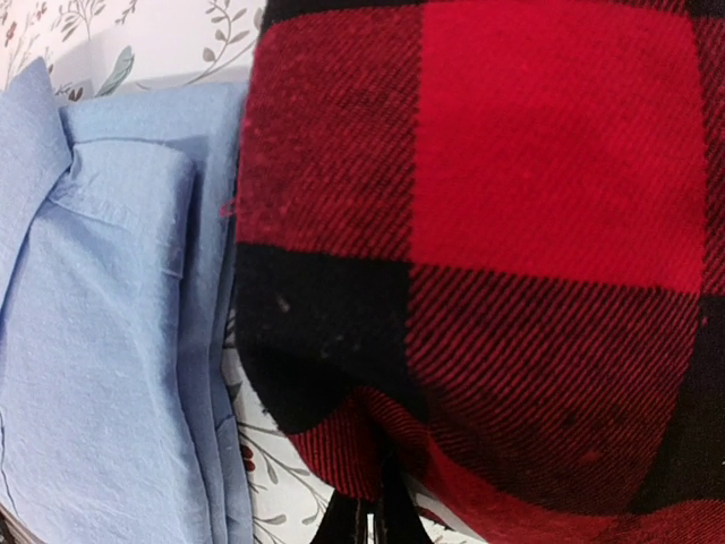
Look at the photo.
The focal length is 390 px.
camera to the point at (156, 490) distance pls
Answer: 9.4 cm
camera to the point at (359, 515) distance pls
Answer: 6.8 cm
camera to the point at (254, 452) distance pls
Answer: 10.9 cm
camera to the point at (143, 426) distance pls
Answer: 9.5 cm
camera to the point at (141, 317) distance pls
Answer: 7.9 cm
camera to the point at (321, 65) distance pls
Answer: 4.8 cm
